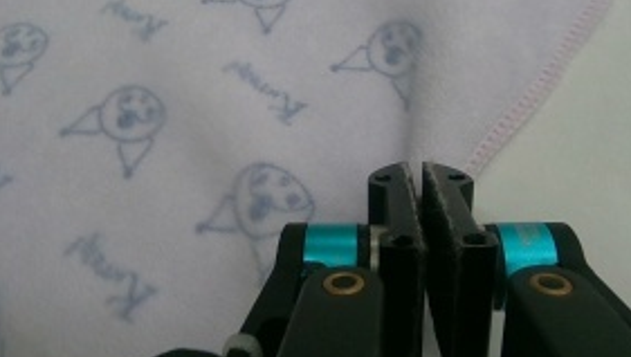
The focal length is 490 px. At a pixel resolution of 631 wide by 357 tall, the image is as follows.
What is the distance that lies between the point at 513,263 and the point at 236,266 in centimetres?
5.7

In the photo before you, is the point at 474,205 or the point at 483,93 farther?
the point at 483,93

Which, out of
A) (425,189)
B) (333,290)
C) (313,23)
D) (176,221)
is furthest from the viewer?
(313,23)

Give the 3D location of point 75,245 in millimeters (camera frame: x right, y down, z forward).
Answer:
(-53, 15, 113)

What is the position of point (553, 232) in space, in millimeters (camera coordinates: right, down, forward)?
(39, 9, 75)

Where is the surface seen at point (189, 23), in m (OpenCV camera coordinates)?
(-0.039, -0.049, 0.161)

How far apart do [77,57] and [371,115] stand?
3.70 inches

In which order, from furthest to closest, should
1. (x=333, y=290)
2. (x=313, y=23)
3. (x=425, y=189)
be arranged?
(x=313, y=23), (x=425, y=189), (x=333, y=290)

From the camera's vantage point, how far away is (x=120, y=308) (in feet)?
0.365

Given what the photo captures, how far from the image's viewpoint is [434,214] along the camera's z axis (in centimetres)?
8.6

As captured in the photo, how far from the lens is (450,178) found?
94 millimetres

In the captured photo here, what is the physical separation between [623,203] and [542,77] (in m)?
0.042

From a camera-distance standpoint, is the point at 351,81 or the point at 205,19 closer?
the point at 351,81

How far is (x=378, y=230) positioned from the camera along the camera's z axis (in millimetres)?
83

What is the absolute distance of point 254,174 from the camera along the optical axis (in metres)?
0.131

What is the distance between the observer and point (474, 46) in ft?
0.461

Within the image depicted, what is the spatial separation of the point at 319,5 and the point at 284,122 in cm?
4.7

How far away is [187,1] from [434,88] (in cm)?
8.9

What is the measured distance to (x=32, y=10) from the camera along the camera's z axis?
17.6cm

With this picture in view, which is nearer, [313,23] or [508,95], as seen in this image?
[508,95]

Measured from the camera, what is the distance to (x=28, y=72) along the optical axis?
15.8 cm

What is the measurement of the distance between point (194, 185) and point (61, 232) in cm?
3.2

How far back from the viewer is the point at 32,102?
0.147m
